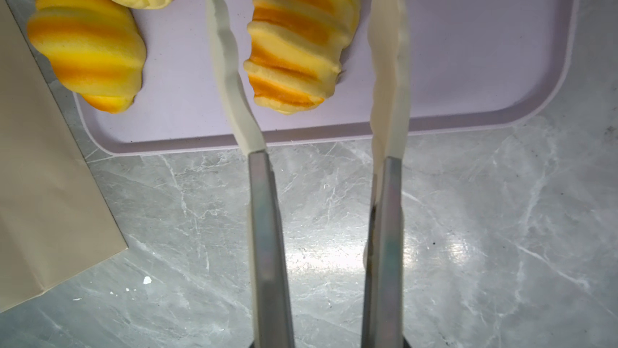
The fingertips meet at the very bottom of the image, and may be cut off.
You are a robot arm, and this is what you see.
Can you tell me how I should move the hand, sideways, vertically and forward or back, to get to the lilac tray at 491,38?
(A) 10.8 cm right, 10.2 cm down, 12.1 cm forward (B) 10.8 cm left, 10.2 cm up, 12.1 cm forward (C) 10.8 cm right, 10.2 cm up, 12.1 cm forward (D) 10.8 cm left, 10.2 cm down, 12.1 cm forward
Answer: C
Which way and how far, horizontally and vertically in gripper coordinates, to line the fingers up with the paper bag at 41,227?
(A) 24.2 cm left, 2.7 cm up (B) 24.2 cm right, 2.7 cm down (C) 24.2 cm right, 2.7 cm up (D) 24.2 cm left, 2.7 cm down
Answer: D
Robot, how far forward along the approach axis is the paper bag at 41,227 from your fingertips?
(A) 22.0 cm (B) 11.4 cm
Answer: B
